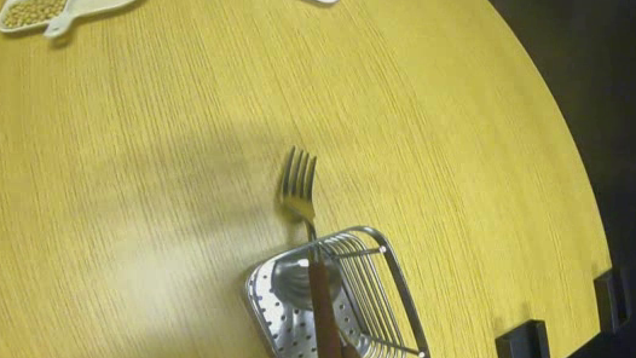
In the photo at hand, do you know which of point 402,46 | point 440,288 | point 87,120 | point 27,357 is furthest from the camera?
point 402,46

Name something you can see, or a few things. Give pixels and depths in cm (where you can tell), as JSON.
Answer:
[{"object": "wire cutlery holder", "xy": [348, 319]}, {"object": "fork", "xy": [298, 188], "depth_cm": 31.4}, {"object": "table", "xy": [155, 145], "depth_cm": 29.9}]

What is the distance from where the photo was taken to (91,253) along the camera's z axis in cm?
25.3

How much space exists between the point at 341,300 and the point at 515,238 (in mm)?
215

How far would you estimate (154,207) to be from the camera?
0.280 metres

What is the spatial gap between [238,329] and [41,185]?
0.672ft

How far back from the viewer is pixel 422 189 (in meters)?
0.357

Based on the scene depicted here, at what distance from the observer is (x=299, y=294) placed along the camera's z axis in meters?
0.259

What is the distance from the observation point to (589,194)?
0.451 m

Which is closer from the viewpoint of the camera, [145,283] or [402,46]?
[145,283]

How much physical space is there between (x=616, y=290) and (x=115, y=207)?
57.1 centimetres

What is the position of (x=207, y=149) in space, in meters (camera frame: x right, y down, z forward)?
(-0.086, -0.030, 0.310)

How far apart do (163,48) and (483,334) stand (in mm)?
425

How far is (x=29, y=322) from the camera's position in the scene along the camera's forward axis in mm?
218

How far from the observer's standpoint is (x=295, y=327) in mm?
252

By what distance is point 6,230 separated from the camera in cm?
23.8

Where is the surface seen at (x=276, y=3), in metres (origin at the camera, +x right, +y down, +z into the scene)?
(-0.042, -0.227, 0.394)

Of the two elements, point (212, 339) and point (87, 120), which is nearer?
point (212, 339)
